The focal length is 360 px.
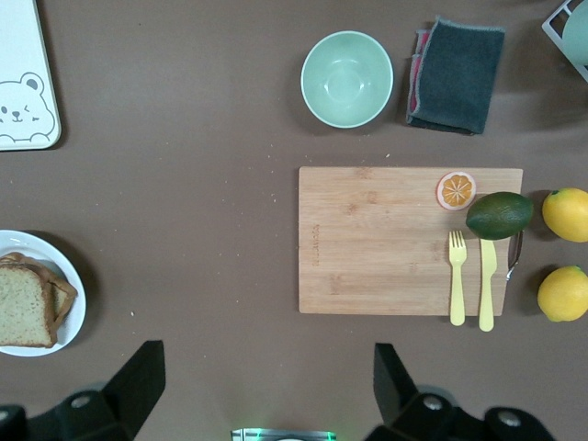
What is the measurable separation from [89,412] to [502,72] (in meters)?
0.596

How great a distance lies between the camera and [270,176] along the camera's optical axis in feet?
1.807

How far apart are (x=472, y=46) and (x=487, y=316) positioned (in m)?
0.405

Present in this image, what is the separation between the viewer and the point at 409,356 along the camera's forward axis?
607 millimetres

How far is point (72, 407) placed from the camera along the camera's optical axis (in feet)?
0.334

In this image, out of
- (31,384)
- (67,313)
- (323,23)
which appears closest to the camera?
(323,23)

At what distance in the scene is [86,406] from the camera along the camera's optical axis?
0.103m

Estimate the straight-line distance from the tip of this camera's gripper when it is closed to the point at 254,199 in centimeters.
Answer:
41.2

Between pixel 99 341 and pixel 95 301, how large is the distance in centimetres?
7.7

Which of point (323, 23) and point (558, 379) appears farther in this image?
point (558, 379)

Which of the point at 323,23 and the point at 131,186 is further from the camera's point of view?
the point at 131,186

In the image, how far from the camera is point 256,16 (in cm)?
50.1

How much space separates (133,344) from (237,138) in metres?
0.412

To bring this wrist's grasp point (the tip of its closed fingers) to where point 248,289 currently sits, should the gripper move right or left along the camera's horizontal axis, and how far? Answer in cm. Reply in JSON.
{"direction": "left", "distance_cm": 6.9}

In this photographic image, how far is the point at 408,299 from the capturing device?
571 mm

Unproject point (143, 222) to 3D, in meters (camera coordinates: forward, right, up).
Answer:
(0.579, -0.249, -0.001)

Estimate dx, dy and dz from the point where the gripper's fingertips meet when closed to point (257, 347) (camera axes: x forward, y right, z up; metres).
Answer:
(0.456, -0.057, -0.160)

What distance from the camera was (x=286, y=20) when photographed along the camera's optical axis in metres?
0.500

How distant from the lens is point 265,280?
59.0 centimetres

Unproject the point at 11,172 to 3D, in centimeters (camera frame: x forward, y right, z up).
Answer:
(57.2, -46.3, 8.1)

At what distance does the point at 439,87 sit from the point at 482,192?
167mm

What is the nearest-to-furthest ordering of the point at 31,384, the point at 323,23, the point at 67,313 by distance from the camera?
the point at 323,23, the point at 67,313, the point at 31,384

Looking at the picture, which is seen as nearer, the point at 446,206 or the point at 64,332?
the point at 446,206

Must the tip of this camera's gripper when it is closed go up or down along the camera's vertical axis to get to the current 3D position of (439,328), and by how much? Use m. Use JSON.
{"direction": "down", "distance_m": 0.119}

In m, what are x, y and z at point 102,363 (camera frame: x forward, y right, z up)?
(0.644, -0.354, -0.259)

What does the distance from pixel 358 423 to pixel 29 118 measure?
0.751 meters

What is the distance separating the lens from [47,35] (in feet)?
1.710
